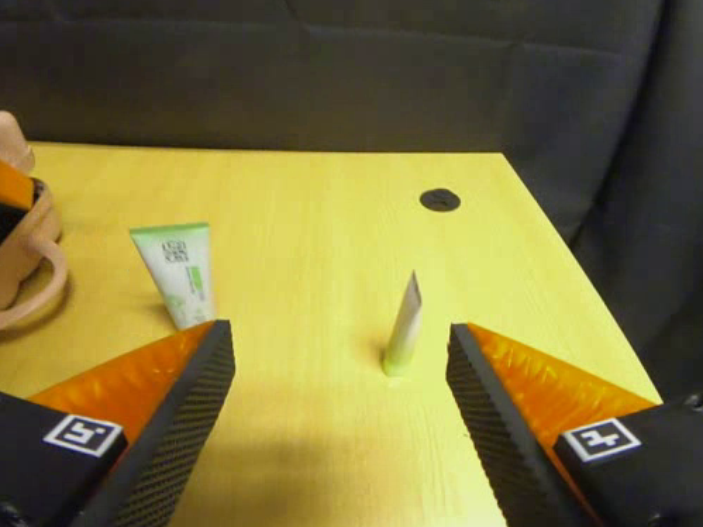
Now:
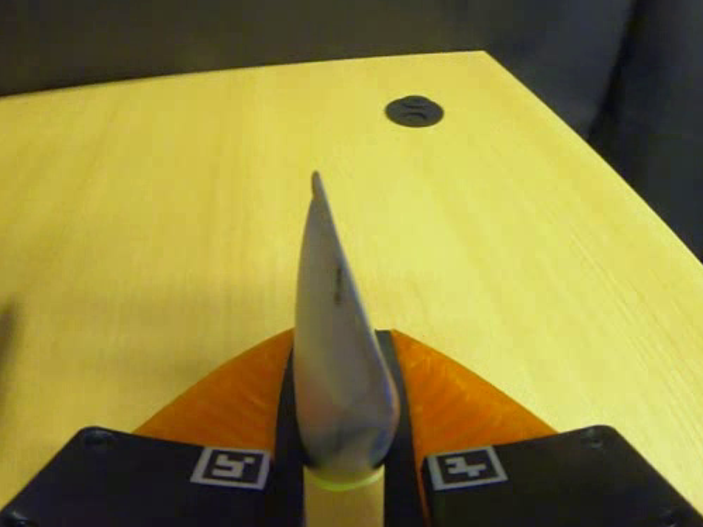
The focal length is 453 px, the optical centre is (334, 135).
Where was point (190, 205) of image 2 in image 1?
[285, 248]
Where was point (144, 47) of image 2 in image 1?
[249, 128]
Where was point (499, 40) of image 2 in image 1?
[513, 146]
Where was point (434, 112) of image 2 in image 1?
[454, 201]
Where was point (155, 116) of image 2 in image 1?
[256, 182]
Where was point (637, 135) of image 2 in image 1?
[618, 227]
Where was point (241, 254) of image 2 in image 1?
[317, 281]
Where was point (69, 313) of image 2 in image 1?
hidden
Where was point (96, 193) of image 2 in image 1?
[217, 234]
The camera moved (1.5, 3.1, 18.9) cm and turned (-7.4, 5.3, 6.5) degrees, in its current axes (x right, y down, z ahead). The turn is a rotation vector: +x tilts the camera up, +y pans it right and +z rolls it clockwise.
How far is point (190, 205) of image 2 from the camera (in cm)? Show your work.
Same point in image 1: (285, 248)
Lens distortion: too large to triangulate
Depth by eye ~ 31.2 cm
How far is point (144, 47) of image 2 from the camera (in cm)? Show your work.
Same point in image 1: (249, 128)
Lens distortion: too large to triangulate
Depth by eye ~ 45.8 cm
